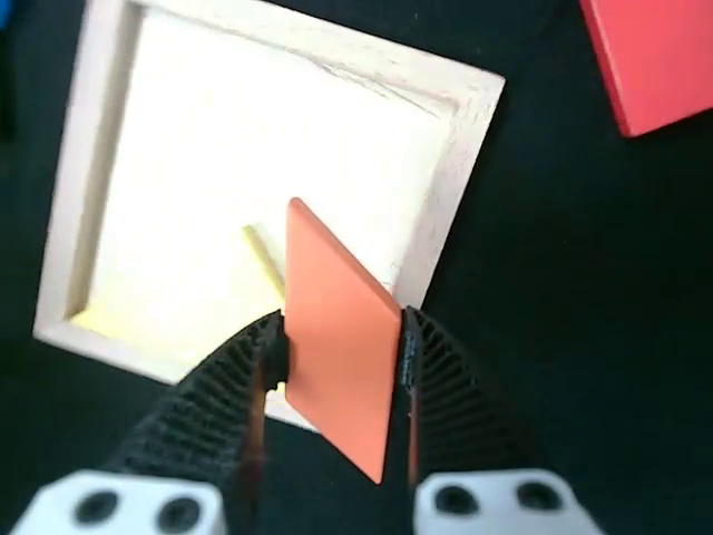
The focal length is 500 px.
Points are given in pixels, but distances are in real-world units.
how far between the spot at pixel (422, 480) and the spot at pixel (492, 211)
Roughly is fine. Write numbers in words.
ten centimetres

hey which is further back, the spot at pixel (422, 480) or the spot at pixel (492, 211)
the spot at pixel (492, 211)

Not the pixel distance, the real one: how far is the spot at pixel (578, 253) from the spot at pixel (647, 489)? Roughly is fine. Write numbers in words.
nine centimetres

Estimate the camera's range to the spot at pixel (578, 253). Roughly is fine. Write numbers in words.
sixteen centimetres

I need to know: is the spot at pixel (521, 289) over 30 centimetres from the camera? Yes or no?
no

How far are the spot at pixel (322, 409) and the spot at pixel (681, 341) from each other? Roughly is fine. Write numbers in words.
eleven centimetres

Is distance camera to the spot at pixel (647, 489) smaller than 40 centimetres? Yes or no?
yes

